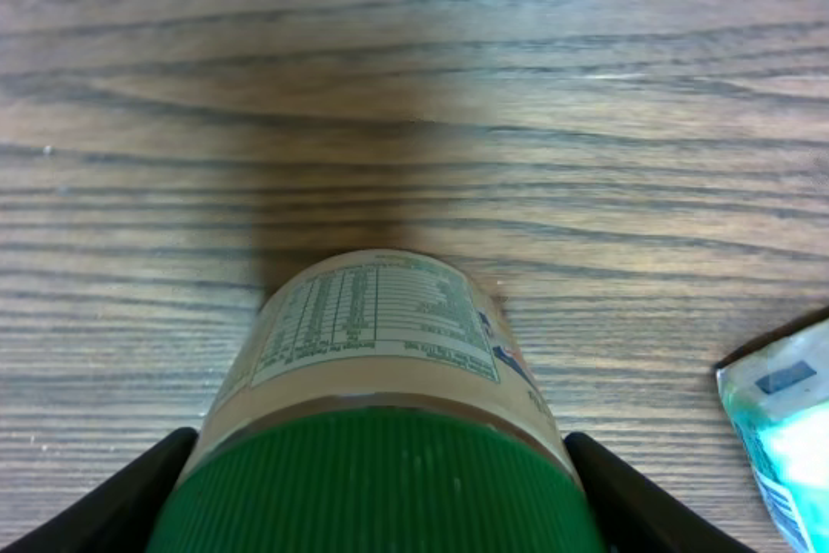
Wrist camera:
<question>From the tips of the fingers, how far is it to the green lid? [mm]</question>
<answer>38 mm</answer>
